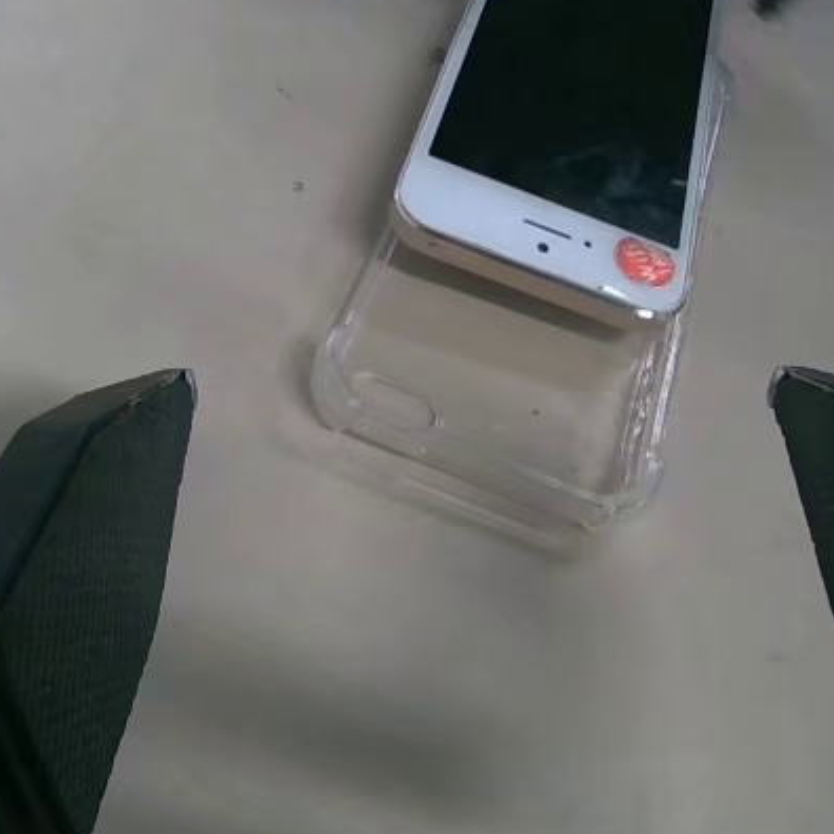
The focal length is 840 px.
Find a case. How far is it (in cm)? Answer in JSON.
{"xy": [493, 405], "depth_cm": 14.1}
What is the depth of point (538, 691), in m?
0.118
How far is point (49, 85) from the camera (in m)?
0.155
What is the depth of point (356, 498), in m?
0.127
